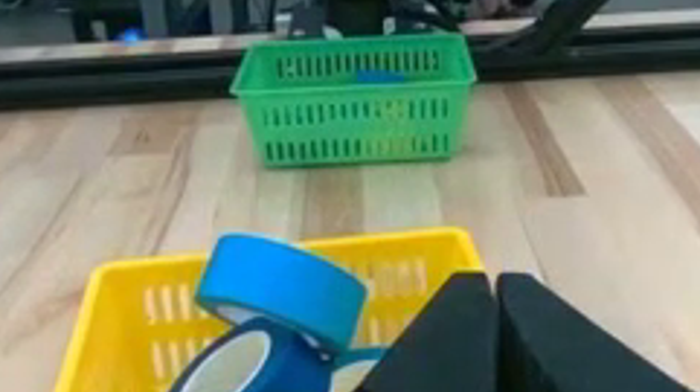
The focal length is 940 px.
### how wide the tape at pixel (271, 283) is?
about 2.7 cm

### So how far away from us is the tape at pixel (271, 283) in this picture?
about 32.9 cm

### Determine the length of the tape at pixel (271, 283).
about 5.7 cm

